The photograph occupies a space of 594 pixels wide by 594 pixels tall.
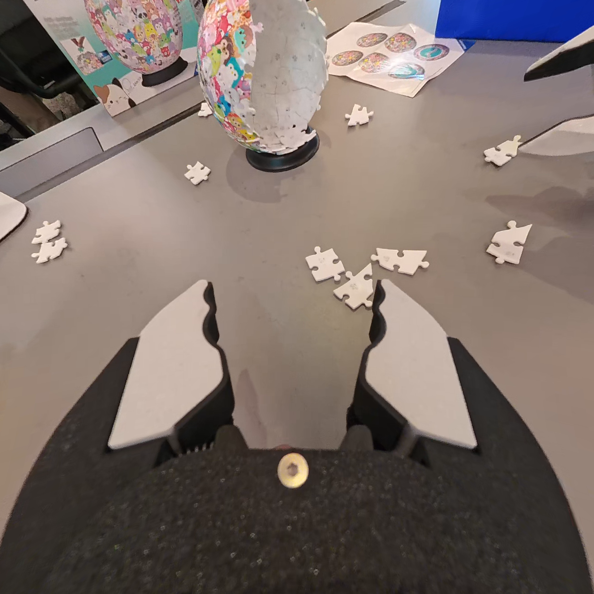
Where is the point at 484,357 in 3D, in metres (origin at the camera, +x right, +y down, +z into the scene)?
(0.129, 0.042, 0.171)

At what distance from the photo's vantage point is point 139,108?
1.332 feet

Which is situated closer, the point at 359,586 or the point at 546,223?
the point at 359,586

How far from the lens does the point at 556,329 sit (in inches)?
6.78

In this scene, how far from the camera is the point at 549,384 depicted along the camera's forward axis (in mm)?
159

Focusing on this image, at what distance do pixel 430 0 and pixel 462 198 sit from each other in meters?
0.448

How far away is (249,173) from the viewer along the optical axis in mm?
294

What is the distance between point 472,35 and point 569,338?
42.8 centimetres

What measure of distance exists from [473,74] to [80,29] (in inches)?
20.13

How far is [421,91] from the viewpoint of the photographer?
314mm

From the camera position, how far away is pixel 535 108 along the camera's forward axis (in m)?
0.269

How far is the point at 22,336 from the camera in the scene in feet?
0.783

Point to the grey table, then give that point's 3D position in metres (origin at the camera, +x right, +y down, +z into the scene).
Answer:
[161,289], at (-0.131, -0.007, 0.240)

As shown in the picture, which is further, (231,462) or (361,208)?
(361,208)

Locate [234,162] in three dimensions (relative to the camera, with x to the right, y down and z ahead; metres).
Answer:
(-0.078, -0.167, 0.309)

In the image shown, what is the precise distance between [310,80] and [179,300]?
27.0cm

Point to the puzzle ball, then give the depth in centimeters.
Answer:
(260, 74), 20.9 centimeters

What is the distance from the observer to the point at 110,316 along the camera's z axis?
23.4cm

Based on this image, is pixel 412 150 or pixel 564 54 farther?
pixel 412 150
